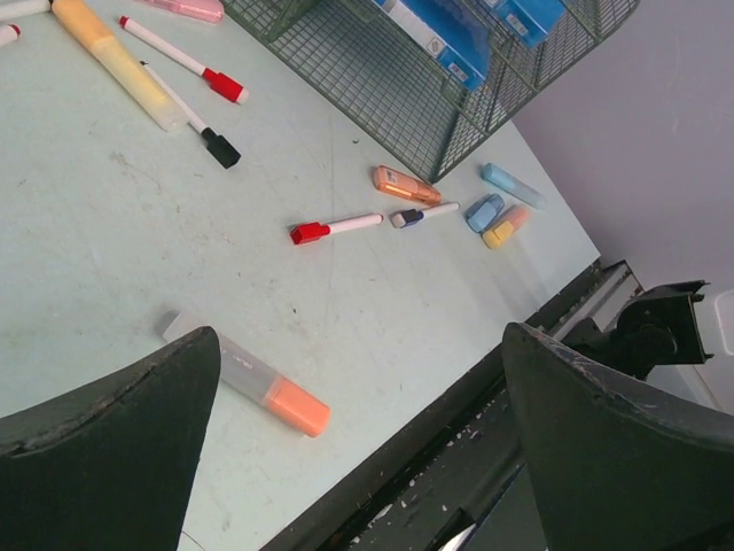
How far does the spot at pixel [4, 515] lie from the point of view of this shot (cm)? Leave out the unit. 6.1
What's the distance from my viewpoint to the spot at pixel [207, 451] (cm)? Leave out the unit. 28.9
Tell me how far into the scene the spot at pixel [688, 339] sits, measured from the camera. In cm, please. Leave out the unit. 42.6
Check whether the distance from the camera to the spot at pixel [298, 307] exceeds 20 centimetres. Write 1 for yes and 0 for no. 1
i need the depth for the spot at pixel [251, 308]
In cm, please. Leave out the unit. 34.9
